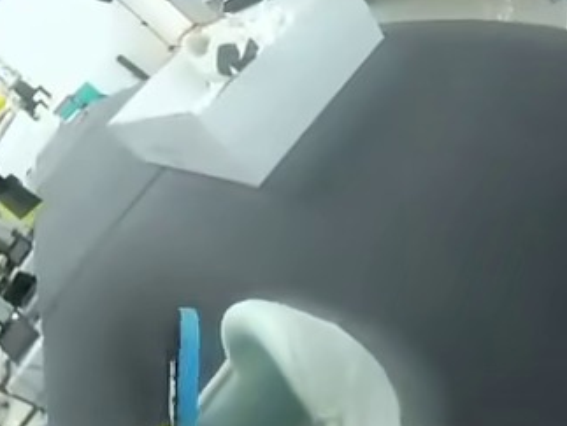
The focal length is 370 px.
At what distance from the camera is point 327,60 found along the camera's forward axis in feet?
1.32

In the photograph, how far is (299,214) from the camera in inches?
12.44

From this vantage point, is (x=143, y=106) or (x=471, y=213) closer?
(x=471, y=213)

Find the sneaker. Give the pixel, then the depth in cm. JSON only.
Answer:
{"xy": [332, 398], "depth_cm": 11.2}

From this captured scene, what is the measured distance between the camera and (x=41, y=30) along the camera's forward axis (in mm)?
3408

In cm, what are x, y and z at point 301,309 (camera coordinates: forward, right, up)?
(24.9, 1.3, -6.5)

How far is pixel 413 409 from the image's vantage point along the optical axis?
0.17m

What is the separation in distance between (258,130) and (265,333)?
0.28 meters

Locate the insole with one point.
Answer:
(188,374)

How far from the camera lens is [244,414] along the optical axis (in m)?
0.13

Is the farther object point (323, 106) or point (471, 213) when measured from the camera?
point (323, 106)

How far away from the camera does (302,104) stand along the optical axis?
39.2 centimetres

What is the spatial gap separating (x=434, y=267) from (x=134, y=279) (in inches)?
12.90

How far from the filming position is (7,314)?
163.7cm

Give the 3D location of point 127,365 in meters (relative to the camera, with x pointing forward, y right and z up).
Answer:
(0.306, -0.146, -0.143)

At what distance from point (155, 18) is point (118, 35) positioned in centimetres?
52.2

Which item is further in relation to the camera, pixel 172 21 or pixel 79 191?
pixel 172 21

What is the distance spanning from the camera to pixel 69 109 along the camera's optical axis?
2.70m

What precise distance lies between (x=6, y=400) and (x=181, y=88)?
2.79 meters
